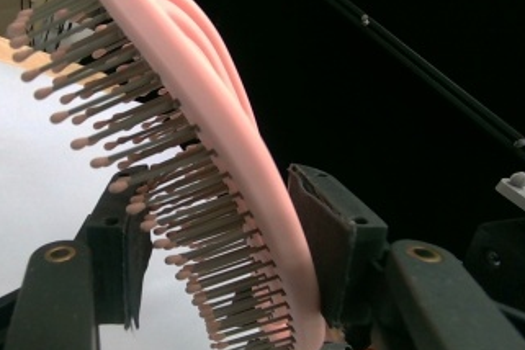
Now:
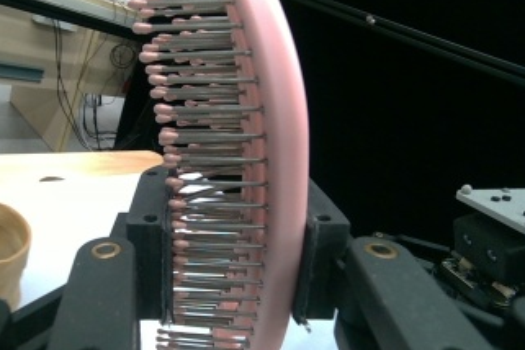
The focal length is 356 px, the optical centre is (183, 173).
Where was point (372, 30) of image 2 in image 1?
[365, 32]
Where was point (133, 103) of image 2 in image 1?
hidden
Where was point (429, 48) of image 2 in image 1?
[409, 64]
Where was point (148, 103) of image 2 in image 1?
hidden
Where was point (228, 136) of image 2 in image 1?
moved
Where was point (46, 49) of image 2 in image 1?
out of view
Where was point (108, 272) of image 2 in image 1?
on the gripper
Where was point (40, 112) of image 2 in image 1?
out of view
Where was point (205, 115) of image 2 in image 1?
moved
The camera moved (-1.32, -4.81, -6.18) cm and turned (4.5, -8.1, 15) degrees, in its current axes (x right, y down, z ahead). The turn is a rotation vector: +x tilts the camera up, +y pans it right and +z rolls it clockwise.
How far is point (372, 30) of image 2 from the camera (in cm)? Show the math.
Match in image 1: (365, 32)
Lens distortion: small
With the camera's turn undone = (365, 32) rotated by (-4.5, 8.1, -15) degrees = (383, 3)
Parallax in y = 3 − 30 = -27 px
Pixels from centre = 3 − 173 = -170 px
Depth = (focal length × move down − pixels from centre × move ahead) / parallax = (356 × (-4.81) − (-170) × (-6.18)) / (-27) = (-1712.36 − 1050.6) / (-27) = -2762.96 / (-27) = 102.3 cm
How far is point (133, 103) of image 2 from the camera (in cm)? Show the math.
Match in image 1: hidden, so can't triangulate
Estimated depth ≈ 151.0 cm
